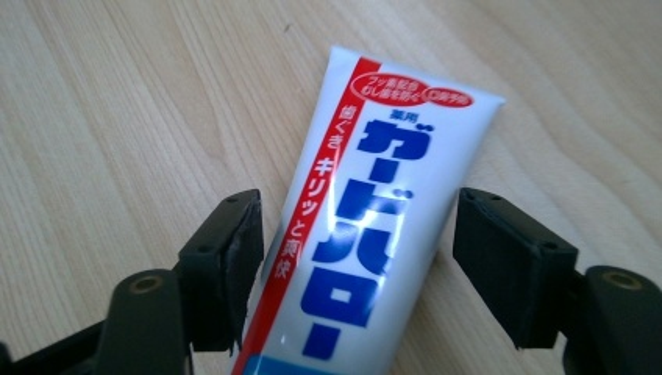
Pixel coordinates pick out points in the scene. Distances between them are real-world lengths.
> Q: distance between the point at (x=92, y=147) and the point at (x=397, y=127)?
Roughly 0.116 metres
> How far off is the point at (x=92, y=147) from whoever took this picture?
Roughly 0.130 metres
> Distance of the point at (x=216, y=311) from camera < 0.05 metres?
Nope
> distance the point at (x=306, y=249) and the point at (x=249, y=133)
Roughly 0.060 metres
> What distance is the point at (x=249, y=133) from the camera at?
Roughly 0.128 metres
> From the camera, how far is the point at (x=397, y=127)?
Roughly 0.093 metres
